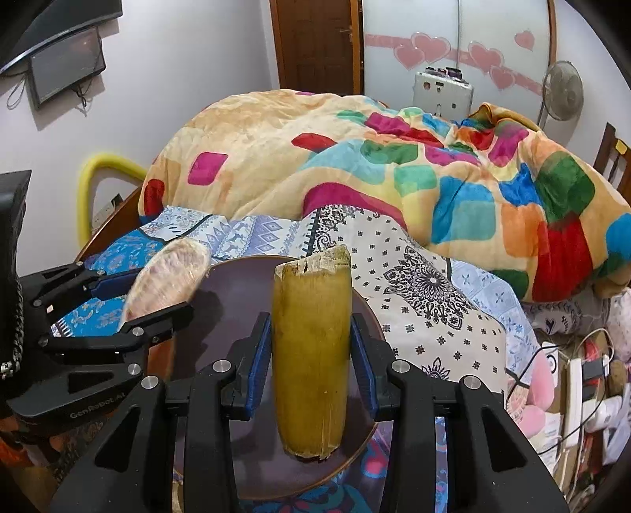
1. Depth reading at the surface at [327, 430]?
100 millimeters
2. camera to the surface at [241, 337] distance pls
179 millimeters
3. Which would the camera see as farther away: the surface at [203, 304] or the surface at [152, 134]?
The surface at [152, 134]
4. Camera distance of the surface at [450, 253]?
321 millimeters
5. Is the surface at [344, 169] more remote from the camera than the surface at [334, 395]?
Yes
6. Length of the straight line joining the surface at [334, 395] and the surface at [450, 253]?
305 millimeters
